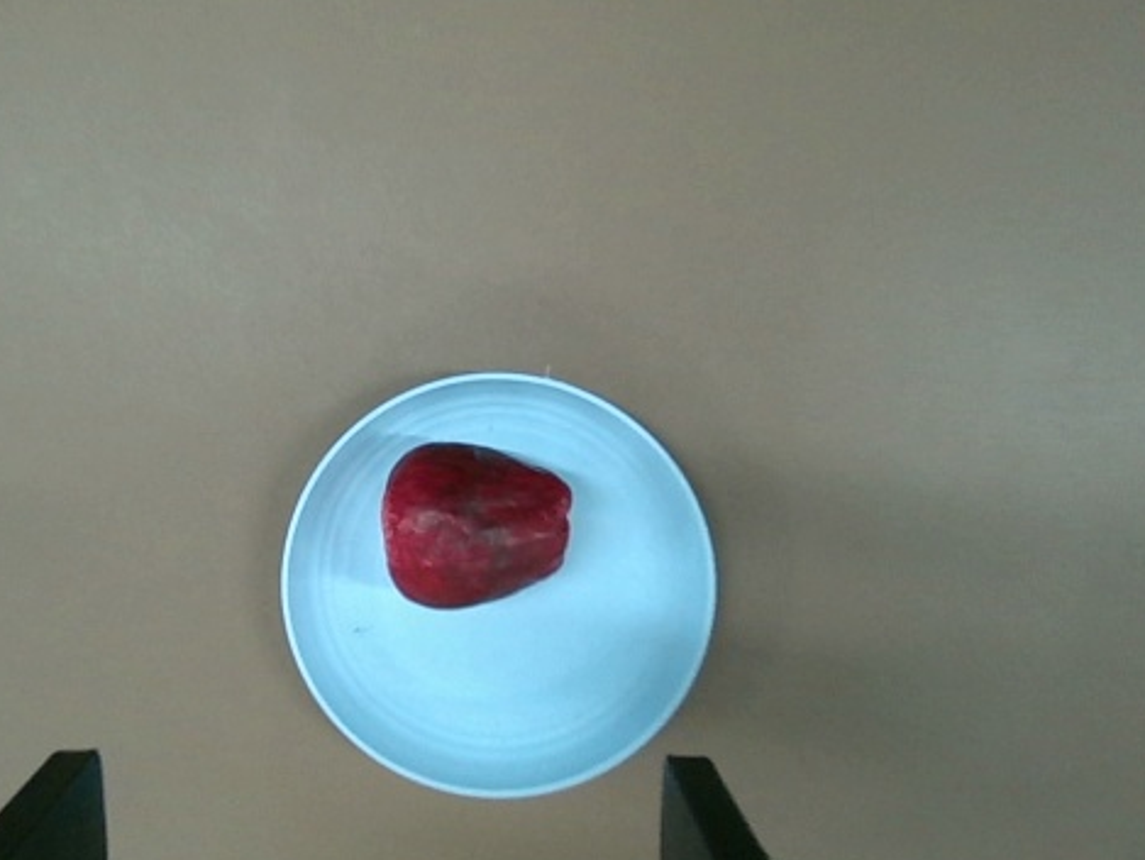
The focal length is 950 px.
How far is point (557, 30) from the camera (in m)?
0.43
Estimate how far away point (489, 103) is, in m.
0.44
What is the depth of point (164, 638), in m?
0.47
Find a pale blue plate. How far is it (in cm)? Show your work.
Pixel: (518, 697)
Edges: (281, 586), (714, 586)
Size in the image = 714 - 281 = 433 px
Actual size ≈ 19.9 cm
Distance from the camera = focal length · actual size / size in the image = 950 · 19.9 / 433 = 43.7 cm
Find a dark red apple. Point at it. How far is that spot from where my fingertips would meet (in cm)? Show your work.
Where the fingertips would meet: pixel (382, 810), depth ≈ 16.4 cm
Dark red apple: pixel (474, 521), depth ≈ 36.1 cm
Ahead = object depth - fingertip depth = 36.1 - 16.4 = 19.7 cm
Right of the fingertips ≈ 2.3 cm
Down from the fingertips ≈ -3.6 cm
Total distance = √(ahead² + right² + down²) = √(19.7² + 2.3² + (-3.6)²) = 20.2 cm
